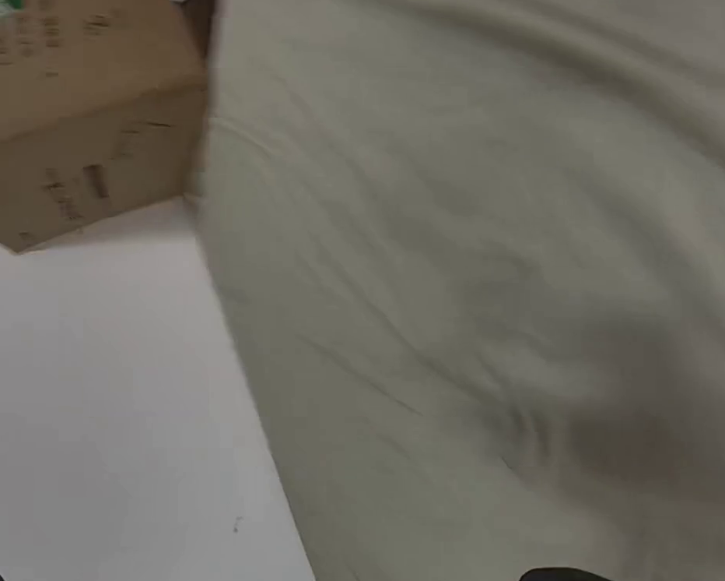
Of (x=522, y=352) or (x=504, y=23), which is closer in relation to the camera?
(x=504, y=23)

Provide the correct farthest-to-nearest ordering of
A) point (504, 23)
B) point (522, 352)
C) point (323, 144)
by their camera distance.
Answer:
1. point (323, 144)
2. point (522, 352)
3. point (504, 23)

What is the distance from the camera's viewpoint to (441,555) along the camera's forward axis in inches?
15.39

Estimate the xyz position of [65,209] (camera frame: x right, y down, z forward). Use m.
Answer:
(-0.638, -0.205, 0.819)

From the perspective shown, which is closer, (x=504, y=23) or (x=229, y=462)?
(x=504, y=23)

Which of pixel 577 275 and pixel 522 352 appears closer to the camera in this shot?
pixel 577 275

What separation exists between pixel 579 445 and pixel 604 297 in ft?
0.29

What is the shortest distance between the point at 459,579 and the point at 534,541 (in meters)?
0.15

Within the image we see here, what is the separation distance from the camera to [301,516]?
1.03 m

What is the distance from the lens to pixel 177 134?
724 mm

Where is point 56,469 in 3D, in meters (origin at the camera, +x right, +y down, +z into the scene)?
(-0.798, 0.458, 0.897)

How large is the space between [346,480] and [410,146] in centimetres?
49.0

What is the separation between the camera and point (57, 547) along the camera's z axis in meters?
0.86

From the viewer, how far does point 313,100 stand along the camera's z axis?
0.37 meters

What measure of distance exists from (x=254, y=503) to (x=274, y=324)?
706mm

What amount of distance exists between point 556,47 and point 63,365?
1187mm

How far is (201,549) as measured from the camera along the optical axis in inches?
41.14

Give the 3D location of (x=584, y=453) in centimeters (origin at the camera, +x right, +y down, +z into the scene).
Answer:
(13.1, 8.5, 22.4)

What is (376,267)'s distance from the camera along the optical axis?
1.239 feet

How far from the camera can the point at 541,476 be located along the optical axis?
0.26m

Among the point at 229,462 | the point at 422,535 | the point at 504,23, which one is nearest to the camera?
the point at 504,23

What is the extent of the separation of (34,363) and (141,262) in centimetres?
40.0

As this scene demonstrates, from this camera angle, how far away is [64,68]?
48.8 cm
